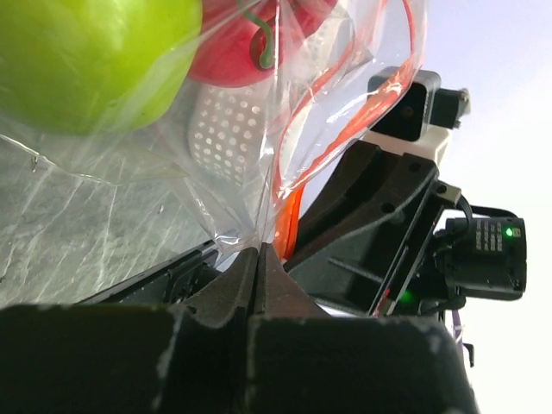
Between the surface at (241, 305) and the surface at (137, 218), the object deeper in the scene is the surface at (137, 218).
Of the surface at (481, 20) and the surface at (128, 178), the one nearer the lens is the surface at (128, 178).
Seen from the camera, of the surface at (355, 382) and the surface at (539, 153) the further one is the surface at (539, 153).
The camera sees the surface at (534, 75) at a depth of 28.4 in.
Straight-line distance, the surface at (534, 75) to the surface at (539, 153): 6.7 in.
